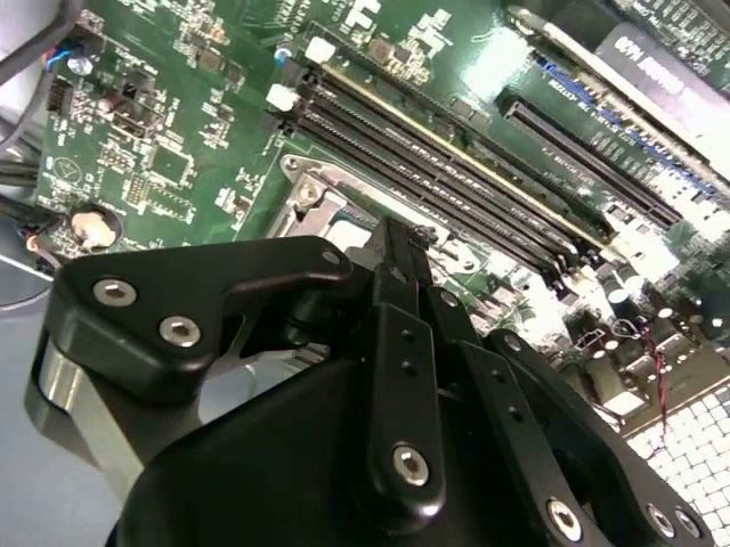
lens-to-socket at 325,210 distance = 194 mm
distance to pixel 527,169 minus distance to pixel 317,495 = 122 mm
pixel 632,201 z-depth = 179 mm
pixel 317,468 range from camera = 64 mm
